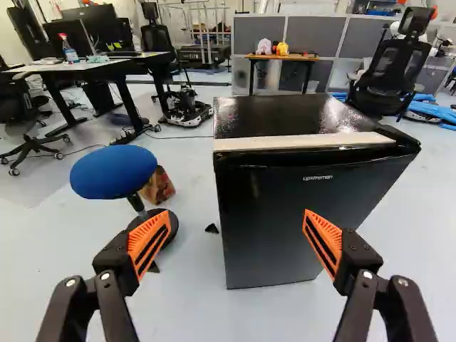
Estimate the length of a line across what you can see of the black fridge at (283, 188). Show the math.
Actual span ≈ 43.7 cm
Opposite edges: (217, 194), (396, 179)
Span in pixels = √((396 − 217)² + (194 − 179)²) = 180 px
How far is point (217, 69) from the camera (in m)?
5.330
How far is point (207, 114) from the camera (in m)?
2.378
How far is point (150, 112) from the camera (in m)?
2.635
